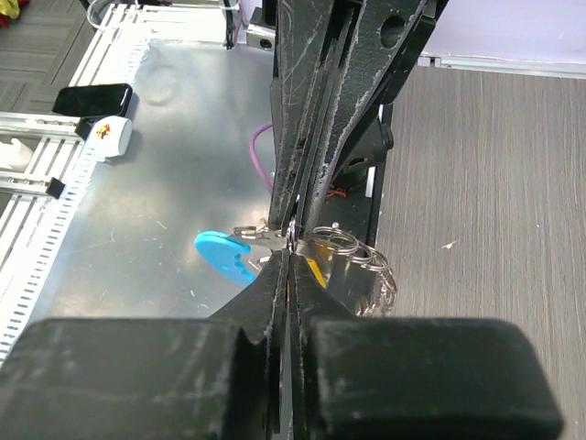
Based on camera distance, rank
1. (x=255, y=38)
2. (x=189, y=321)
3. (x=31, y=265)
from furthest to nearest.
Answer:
1. (x=31, y=265)
2. (x=255, y=38)
3. (x=189, y=321)

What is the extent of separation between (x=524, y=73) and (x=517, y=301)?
37.8 centimetres

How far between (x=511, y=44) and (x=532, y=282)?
15.82 inches

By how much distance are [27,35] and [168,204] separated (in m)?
2.136

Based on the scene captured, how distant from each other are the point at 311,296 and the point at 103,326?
2.63 inches

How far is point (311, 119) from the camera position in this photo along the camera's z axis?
0.411ft

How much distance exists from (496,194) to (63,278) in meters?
0.649

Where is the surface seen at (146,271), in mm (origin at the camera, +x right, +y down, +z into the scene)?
(-215, 76, 521)

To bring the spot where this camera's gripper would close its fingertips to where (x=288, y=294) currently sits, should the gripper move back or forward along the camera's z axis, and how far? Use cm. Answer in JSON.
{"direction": "back", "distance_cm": 4.8}

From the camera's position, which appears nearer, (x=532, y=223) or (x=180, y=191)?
(x=532, y=223)

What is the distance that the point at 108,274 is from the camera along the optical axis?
0.525 metres

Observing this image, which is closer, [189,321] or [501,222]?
[189,321]

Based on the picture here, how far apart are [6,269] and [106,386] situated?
676 mm

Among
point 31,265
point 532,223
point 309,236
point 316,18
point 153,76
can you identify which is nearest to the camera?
point 316,18

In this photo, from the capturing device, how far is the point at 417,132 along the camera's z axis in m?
0.563

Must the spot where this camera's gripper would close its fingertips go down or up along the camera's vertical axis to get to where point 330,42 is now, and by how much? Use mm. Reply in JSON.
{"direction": "up", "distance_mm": 77}

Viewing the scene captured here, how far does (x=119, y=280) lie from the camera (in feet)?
1.708

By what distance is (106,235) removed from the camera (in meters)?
0.550

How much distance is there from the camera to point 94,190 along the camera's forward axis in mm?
582

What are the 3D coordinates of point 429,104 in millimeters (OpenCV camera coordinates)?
(220, -186, 579)

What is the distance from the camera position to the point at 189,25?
70.3 cm

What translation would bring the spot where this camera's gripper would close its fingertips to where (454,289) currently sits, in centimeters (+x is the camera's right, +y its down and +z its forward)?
(21.4, 7.4, 32.2)

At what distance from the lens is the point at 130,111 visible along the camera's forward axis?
25.04 inches

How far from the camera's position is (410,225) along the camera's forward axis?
0.508 metres

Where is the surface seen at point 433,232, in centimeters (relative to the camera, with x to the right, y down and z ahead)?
(19.5, 1.8, 50.1)

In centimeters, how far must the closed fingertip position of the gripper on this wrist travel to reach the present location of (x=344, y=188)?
38.8
